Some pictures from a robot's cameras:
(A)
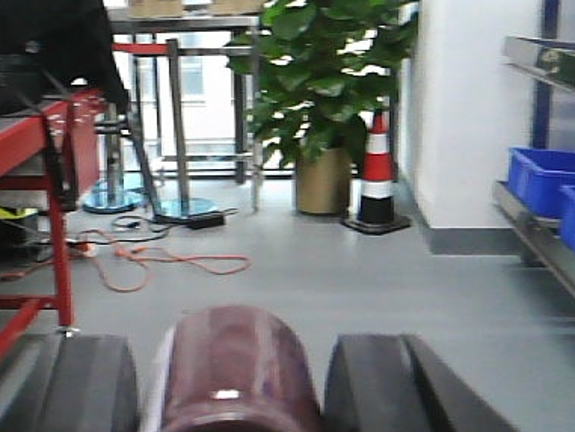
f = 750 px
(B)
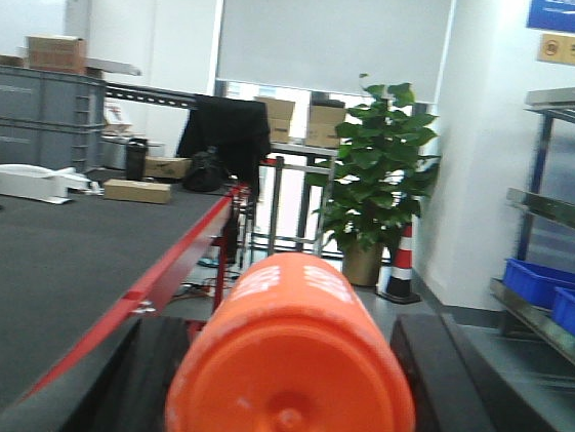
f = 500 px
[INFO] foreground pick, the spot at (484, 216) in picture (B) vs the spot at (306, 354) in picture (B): The spot at (306, 354) in picture (B)
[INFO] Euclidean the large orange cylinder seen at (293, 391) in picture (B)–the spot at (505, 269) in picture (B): 2.98 m
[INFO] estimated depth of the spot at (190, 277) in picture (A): 2.70 m
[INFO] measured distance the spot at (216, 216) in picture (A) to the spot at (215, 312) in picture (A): 3.09 m
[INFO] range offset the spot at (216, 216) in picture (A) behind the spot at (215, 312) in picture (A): 3.08 m
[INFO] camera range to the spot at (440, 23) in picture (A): 2.68 m
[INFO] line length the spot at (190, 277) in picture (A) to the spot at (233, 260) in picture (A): 0.20 m
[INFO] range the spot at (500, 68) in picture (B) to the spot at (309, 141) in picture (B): 1.20 m
